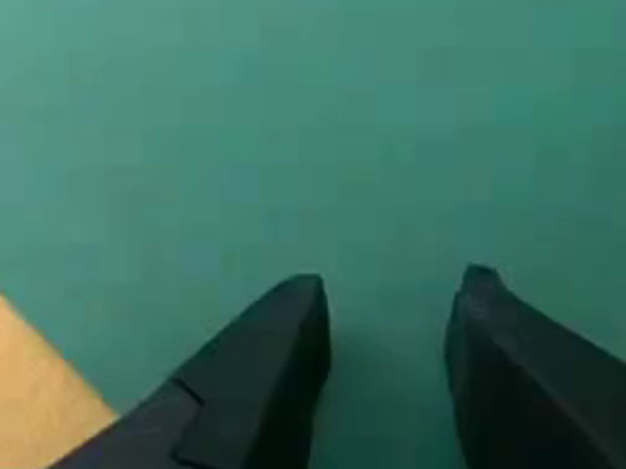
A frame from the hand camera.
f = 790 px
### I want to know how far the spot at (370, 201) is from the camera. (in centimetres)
Roughly 11.2 cm from the viewpoint.

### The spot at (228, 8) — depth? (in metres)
The camera is 0.123 m from the spot at (228, 8).

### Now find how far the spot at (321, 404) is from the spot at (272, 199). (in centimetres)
Somewhere around 2.9 cm.

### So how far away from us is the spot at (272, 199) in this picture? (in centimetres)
About 11.3 cm from the camera.

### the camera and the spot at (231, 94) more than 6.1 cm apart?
yes

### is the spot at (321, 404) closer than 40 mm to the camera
no

